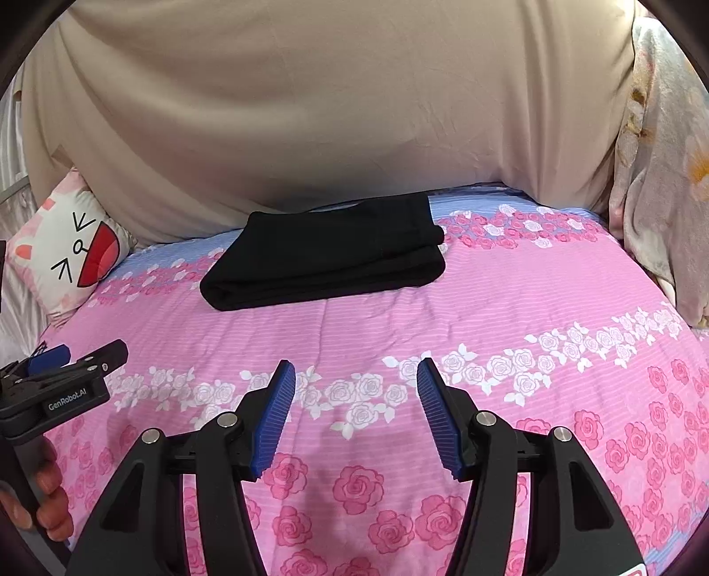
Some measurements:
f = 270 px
Query: Is the distance from the camera to the spot at pixel column 188, row 378 smaller than the distance from the camera to the spot at pixel column 137, row 326? Write 1 for yes and 0 for no.
Result: 1
Query: Is the distance from the camera to the spot at pixel column 364, row 465 smaller than the distance from the camera to the spot at pixel column 243, row 340? Write 1 for yes and 0 for no.
Result: 1
Query: Is the distance from the camera to the spot at pixel column 429, row 153 smaller than the distance from the camera to the spot at pixel column 269, row 208? Write 1 for yes and 0 for no.
Result: 1
Query: the depth at the spot at pixel column 197, row 462?
Result: ~5.5 centimeters
Query: Can you measure the spot at pixel column 429, row 153 to the spot at pixel column 364, row 465?
Result: ~45.2 centimeters
